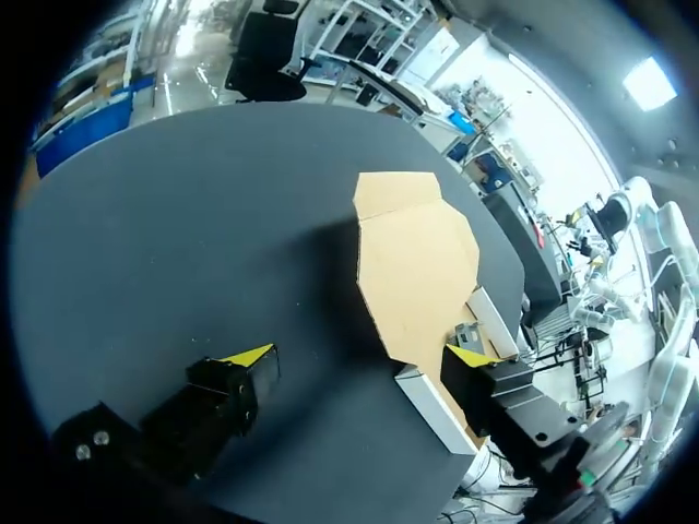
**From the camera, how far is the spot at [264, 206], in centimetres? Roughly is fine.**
about 24cm

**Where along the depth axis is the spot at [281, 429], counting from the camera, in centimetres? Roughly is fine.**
about 15cm

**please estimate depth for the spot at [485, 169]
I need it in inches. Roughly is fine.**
about 132in

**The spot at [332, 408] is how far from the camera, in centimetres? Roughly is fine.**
about 18cm

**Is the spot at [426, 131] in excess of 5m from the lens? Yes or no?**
no

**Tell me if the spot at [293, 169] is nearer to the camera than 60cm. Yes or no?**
yes

